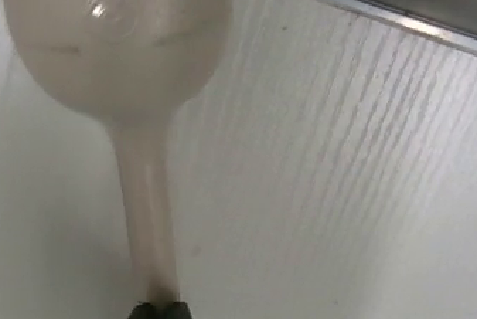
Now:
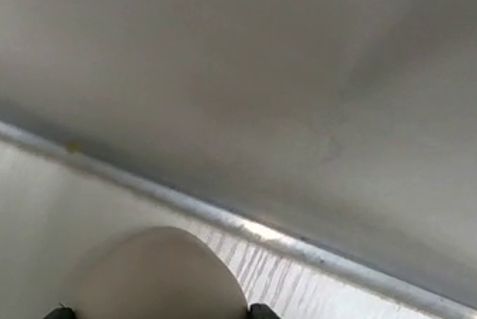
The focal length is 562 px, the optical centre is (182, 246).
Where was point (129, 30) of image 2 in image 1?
out of view
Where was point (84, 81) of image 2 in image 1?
out of view
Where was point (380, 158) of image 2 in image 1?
out of view
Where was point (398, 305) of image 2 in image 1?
out of view
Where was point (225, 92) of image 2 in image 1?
out of view
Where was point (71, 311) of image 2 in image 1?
on the gripper
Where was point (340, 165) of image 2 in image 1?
out of view
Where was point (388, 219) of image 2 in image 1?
out of view
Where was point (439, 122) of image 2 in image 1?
out of view
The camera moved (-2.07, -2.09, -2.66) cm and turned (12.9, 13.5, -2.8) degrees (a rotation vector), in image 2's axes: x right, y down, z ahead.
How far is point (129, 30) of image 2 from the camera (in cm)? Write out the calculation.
Same point in image 1: out of view, so can't triangulate
Estimated depth ≈ 14.1 cm
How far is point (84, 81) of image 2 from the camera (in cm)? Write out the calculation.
Same point in image 1: out of view, so can't triangulate
Estimated depth ≈ 14.2 cm
